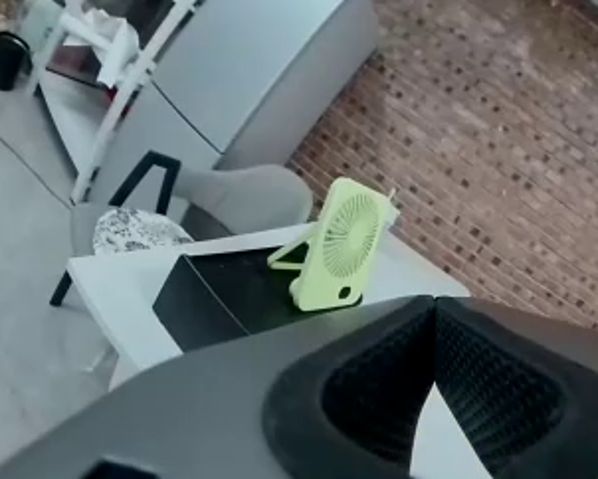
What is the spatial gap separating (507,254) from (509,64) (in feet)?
3.393

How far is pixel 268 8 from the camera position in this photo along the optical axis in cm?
94.3

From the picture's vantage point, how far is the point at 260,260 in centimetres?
42.2

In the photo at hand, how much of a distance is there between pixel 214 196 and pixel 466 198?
1114 millimetres

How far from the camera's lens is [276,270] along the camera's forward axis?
1.384ft

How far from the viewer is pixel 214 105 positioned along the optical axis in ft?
3.551

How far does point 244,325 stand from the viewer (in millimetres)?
300

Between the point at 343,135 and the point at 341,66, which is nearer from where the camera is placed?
the point at 341,66

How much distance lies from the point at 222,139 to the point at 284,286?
83.4 cm

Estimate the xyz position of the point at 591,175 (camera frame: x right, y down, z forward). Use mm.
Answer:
(1448, -243, 1011)

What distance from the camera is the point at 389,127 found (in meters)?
1.404

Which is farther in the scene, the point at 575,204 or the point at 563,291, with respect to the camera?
the point at 563,291

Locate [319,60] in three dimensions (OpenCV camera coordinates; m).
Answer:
(0.038, -0.692, 1.069)

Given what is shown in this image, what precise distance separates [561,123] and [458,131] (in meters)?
0.579

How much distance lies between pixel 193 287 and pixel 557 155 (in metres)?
1.614

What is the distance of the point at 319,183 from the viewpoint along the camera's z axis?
1.594m

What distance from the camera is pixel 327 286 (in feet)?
1.284

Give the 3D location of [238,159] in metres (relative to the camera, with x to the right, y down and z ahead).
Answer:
(-0.246, -0.302, 1.215)

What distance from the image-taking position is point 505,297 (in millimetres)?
1315

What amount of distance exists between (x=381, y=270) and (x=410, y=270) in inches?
8.85
